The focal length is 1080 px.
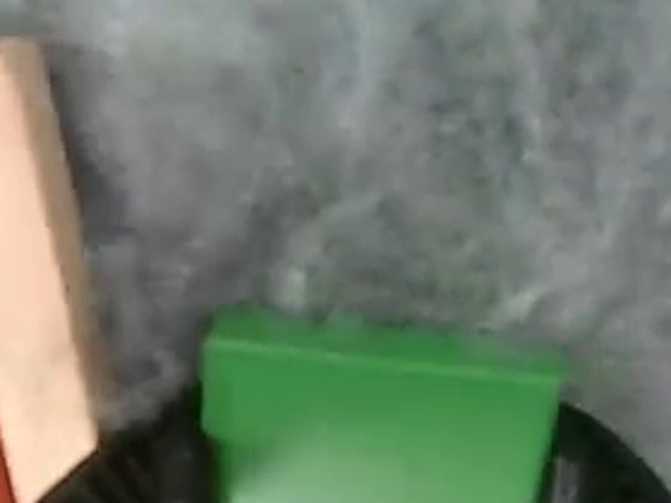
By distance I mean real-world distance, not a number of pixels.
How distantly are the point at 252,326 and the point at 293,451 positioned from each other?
13 mm

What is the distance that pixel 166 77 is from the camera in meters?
0.106

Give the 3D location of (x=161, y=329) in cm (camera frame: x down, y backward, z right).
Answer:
(0.8, -11.6, -1.9)

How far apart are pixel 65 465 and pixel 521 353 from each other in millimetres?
49

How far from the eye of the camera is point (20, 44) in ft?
0.334

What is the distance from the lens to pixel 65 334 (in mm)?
109

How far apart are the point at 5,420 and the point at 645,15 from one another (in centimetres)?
7.5

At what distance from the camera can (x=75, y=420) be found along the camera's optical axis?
113mm

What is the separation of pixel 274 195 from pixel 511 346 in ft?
0.095

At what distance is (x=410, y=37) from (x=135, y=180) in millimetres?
31

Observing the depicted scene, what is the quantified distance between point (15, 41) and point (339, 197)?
0.110ft

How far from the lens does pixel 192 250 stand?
0.370 ft

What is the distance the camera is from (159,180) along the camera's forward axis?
0.110 meters

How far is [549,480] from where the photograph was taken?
0.365 feet

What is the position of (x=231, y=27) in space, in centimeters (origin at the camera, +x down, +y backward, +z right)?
(-2.1, -10.4, -1.0)

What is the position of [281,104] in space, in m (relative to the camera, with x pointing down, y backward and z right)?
(-0.014, -0.106, -0.005)

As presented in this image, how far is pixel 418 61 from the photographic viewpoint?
10.3 cm

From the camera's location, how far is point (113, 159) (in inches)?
4.33
